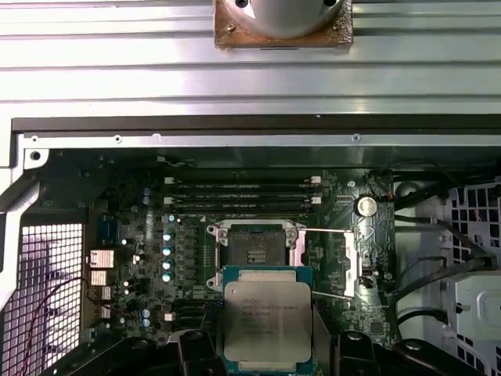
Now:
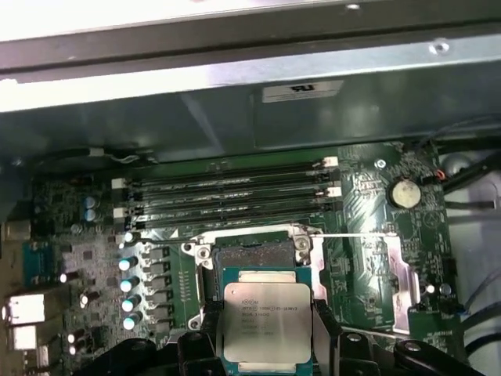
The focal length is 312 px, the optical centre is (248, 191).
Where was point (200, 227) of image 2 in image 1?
[221, 216]
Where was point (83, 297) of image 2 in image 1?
[136, 256]
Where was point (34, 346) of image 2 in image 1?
[103, 284]
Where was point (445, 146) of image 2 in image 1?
[400, 175]
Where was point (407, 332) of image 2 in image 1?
[352, 295]
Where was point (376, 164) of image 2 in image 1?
[349, 184]
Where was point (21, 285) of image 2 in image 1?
[95, 244]
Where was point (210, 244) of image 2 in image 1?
[228, 229]
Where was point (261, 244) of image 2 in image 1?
[263, 231]
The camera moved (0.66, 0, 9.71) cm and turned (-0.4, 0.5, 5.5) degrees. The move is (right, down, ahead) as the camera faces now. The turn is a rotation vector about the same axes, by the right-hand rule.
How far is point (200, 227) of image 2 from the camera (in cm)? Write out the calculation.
Match in image 1: (221, 216)
Lens distortion: small
Without the rotation = (221, 216) rotated by (0.4, -0.5, -5.5) degrees = (221, 216)
Disparity in x = 221 - 200 = 21 px
Pixels from centre = 221 - 248 = -27 px
Depth = (focal length × move right - pixels from centre × move ahead) / disparity = (312 × 0.66 - (-27) × 9.71) / 21 = (205.92 - (-262.17)) / 21 = 468.09 / 21 = 22.3 cm
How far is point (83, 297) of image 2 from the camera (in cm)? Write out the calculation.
Match in image 1: (136, 256)
Lens distortion: small
Without the rotation = (136, 256) rotated by (0.4, -0.5, -5.5) degrees = (140, 265)
Disparity in x = 140 - 83 = 57 px
Pixels from centre = 140 - 248 = -108 px
Depth = (focal length × move right - pixels from centre × move ahead) / disparity = (312 × 0.66 - (-108) × 9.71) / 57 = (205.92 - (-1048.68)) / 57 = 1254.6 / 57 = 22.0 cm
